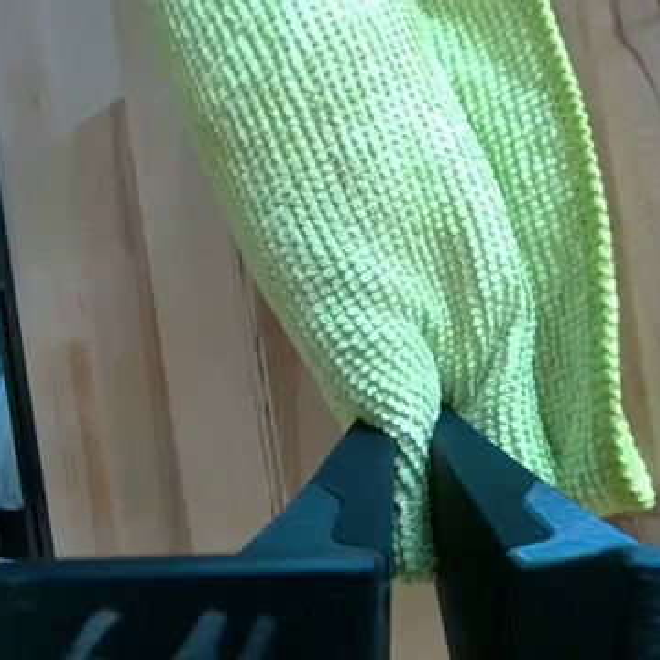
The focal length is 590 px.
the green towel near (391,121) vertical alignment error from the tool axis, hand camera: Up: 5.4 centimetres
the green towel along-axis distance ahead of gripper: 1.8 centimetres
